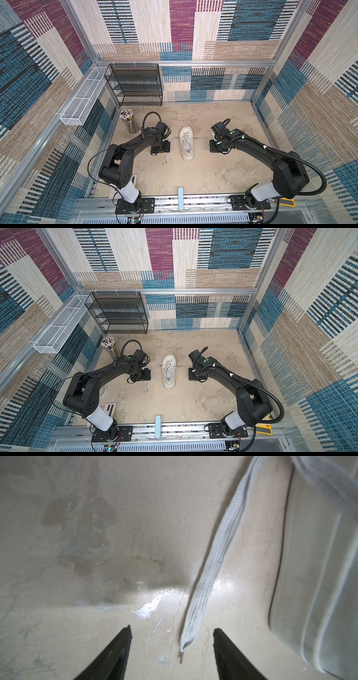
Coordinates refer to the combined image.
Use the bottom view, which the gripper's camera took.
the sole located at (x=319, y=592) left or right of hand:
Right.
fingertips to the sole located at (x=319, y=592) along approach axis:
0.012 m.
